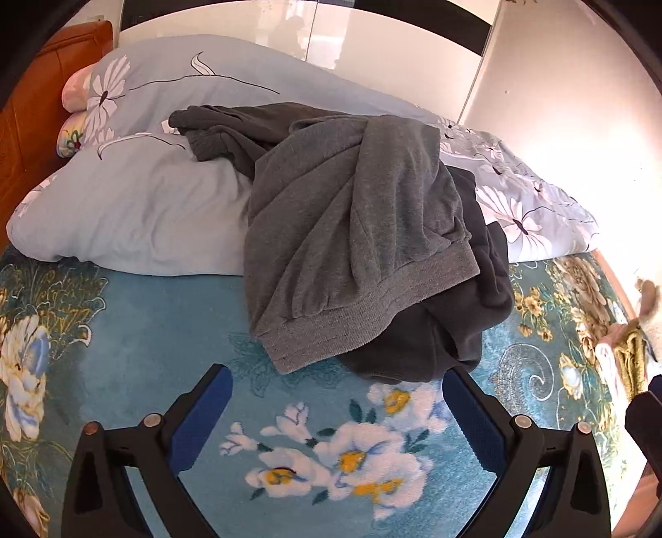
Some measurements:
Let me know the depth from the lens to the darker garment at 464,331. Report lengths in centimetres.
21.0 cm

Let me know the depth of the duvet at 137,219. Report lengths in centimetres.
21.4 cm

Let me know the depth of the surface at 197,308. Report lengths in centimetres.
24.1 cm

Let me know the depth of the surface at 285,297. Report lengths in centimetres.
19.4 cm

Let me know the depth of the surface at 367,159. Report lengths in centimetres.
19.3 cm

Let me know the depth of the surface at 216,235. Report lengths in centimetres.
25.5 cm

